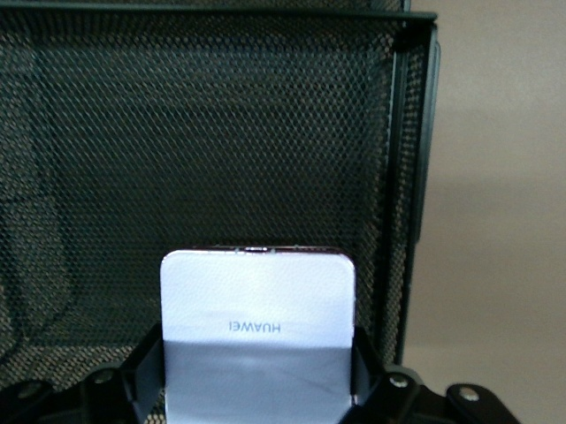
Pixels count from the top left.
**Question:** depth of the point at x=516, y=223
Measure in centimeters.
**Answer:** 29.1 centimeters.

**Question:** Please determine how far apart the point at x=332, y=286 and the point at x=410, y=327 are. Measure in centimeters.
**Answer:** About 22.4 centimeters.

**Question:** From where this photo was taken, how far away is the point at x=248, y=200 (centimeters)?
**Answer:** 28.3 centimeters, roughly.

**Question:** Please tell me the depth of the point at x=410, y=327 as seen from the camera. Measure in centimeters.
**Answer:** 31.5 centimeters, roughly.

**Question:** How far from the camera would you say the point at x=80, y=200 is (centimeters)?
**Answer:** Its depth is about 27.9 centimeters.

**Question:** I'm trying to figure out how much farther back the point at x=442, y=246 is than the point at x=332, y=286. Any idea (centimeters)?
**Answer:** I'd say 16.6 centimeters.

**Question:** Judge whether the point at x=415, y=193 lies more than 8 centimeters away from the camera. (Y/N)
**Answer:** Y

